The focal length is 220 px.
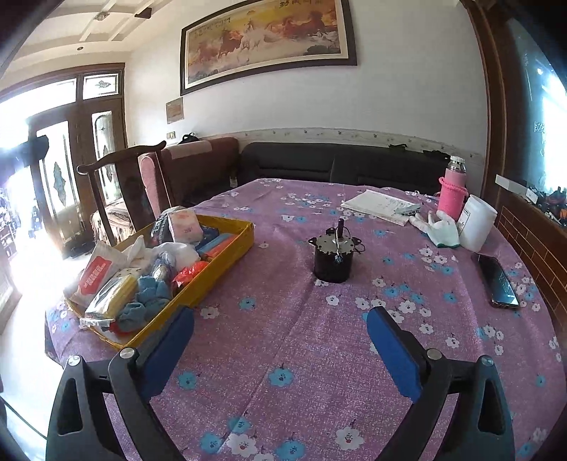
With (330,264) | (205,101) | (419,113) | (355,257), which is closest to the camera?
(330,264)

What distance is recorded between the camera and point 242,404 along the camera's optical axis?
6.23 inches

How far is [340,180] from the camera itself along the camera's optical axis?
4.935 feet

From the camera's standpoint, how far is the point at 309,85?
4.864ft

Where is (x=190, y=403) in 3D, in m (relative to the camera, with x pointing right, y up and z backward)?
(-0.085, -0.150, -0.153)

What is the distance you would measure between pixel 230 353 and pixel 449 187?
638mm

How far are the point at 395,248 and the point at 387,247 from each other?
1.6 centimetres

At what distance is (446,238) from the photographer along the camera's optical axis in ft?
1.19

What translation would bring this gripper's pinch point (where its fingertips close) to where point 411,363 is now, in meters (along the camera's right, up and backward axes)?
(0.046, -0.007, 0.070)

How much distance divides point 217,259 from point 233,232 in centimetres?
13.5

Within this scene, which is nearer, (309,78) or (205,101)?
(309,78)

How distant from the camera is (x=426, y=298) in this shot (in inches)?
10.19

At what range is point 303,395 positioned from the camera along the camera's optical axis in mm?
166

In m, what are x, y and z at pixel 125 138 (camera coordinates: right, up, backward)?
(-2.414, 1.659, -2.475)

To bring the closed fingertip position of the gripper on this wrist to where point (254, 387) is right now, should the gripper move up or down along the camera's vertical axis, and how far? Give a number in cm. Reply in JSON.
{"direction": "down", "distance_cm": 9.9}

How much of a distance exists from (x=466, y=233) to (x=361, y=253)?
10.24 inches

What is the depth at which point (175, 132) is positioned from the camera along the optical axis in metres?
2.20

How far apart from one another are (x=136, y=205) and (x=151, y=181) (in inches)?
23.14

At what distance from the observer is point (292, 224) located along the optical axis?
47.7cm

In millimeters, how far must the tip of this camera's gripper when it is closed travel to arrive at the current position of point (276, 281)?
191

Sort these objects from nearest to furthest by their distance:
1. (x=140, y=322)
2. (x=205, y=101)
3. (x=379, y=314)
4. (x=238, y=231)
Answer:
(x=379, y=314) < (x=140, y=322) < (x=238, y=231) < (x=205, y=101)

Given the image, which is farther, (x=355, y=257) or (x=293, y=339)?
(x=355, y=257)

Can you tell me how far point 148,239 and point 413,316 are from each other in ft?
1.66

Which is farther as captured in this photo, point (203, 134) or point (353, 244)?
point (203, 134)

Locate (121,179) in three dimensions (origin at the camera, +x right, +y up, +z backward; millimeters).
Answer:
(-696, 284, -738)

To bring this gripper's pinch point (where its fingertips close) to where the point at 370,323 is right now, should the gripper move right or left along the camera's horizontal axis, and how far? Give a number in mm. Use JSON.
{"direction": "right", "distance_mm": 45}

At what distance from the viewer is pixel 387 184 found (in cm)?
138.7
